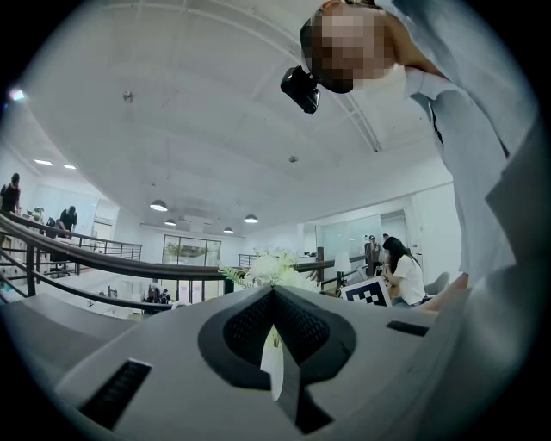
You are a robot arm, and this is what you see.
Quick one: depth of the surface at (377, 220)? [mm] Depth: 3855mm.
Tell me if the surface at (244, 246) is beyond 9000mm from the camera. no
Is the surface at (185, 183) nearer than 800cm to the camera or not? yes
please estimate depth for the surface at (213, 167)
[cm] It's roughly 364cm from the lens.
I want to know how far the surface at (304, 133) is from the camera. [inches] 101in or so.
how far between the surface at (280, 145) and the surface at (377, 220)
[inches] Best guess: 159in.
